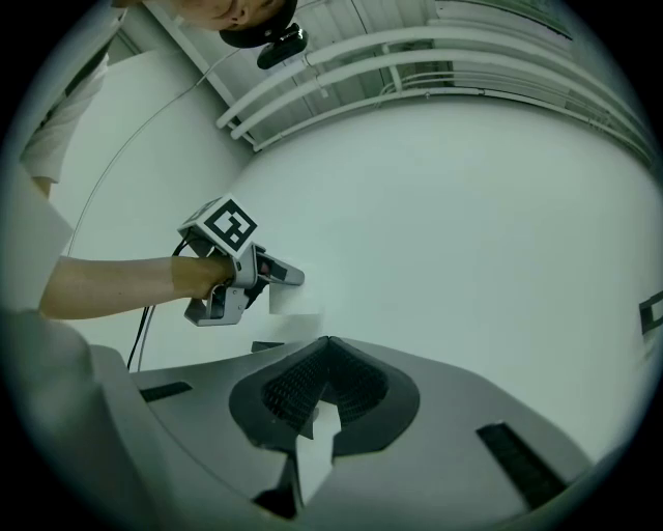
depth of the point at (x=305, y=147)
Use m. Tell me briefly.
Looking through the camera, the point at (x=305, y=147) is about 0.786 m away.

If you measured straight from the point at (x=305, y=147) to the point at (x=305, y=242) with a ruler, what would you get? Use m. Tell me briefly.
distance from the point at (x=305, y=147) to the point at (x=305, y=242) is roughly 0.724 m

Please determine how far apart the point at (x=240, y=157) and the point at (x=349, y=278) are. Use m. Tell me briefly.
Measured point to point, the point at (x=240, y=157) and the point at (x=349, y=278) are 1.778 m apart.

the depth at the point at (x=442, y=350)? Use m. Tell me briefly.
The point at (x=442, y=350) is at a depth of 0.201 m.

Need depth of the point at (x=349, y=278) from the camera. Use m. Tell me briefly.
The camera sees the point at (x=349, y=278) at a depth of 0.327 m.

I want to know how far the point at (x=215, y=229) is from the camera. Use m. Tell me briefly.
The camera sees the point at (x=215, y=229) at a depth of 0.156 m.

